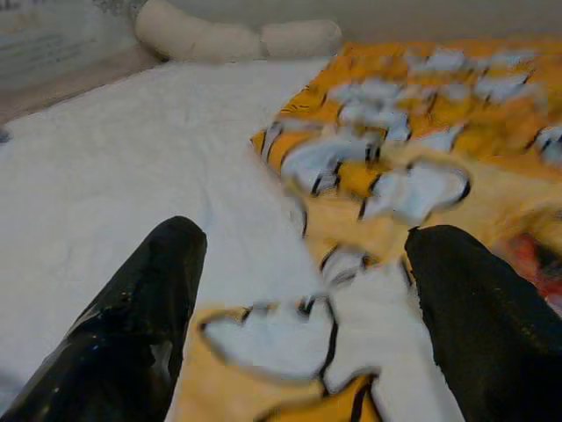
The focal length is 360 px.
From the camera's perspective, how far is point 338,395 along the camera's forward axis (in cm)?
23.7

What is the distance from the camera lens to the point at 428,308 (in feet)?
0.302

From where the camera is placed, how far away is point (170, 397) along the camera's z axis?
0.071 metres

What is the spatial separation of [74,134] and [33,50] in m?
0.422

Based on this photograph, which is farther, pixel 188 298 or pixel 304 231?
pixel 304 231

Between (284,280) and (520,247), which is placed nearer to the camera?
(520,247)

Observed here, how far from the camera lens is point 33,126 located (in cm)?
87.4

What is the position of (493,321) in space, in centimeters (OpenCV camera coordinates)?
(4.0, 2.1, 6.6)

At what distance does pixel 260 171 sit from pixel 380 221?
0.248m

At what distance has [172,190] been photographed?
0.548 meters

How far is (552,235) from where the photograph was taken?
303mm

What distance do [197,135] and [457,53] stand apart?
30.24 inches

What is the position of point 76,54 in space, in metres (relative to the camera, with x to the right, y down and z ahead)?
(-0.636, -0.484, 1.114)

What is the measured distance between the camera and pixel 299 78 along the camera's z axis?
95.6 cm

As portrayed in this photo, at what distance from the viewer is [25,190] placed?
60.1cm

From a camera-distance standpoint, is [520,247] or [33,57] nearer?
[520,247]

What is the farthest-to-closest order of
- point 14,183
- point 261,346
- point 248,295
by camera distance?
1. point 14,183
2. point 248,295
3. point 261,346

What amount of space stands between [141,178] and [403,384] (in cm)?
50.6

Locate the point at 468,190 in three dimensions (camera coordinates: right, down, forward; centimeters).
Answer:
(19.6, -2.0, 36.7)

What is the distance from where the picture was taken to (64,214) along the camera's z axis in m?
0.528

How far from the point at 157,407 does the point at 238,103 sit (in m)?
0.844

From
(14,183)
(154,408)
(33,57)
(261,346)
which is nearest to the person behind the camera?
(154,408)

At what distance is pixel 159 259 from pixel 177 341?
18mm
